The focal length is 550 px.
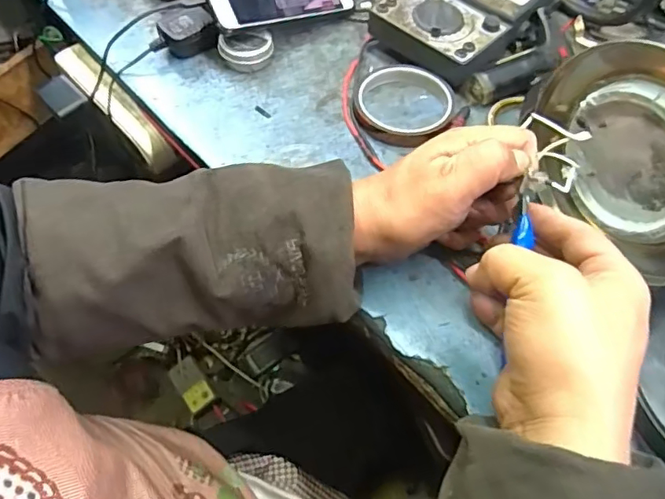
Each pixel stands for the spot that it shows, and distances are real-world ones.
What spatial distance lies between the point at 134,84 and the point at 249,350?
0.782 m

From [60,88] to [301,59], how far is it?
0.248 meters

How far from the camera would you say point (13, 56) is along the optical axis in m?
0.671

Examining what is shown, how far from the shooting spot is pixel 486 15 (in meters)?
0.499

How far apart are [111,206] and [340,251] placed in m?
0.147

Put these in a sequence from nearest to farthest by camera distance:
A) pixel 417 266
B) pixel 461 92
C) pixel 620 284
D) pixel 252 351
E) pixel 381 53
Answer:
pixel 620 284
pixel 417 266
pixel 461 92
pixel 381 53
pixel 252 351

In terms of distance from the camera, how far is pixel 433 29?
0.484 metres

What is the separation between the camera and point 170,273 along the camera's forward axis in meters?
0.344

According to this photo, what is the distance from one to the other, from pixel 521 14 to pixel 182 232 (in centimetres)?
38.3

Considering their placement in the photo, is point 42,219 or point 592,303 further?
point 42,219

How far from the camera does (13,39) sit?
0.691m

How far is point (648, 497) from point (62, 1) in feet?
2.140

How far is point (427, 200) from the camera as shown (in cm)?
33.4

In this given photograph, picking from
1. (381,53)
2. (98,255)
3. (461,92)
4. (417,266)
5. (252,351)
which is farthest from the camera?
(252,351)

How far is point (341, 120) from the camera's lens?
485 mm

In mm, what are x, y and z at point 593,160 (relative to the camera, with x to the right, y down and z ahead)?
(182, -63, 382)

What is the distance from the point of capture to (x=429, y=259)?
0.409 metres

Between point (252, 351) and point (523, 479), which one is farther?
point (252, 351)

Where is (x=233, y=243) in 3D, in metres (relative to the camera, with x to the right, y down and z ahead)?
(-0.062, -0.004, 0.345)

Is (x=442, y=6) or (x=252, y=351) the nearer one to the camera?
(x=442, y=6)

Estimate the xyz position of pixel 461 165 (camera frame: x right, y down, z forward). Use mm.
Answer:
(77, -51, 330)

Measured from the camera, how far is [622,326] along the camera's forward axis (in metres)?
0.261

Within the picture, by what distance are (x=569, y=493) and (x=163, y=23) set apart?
484mm
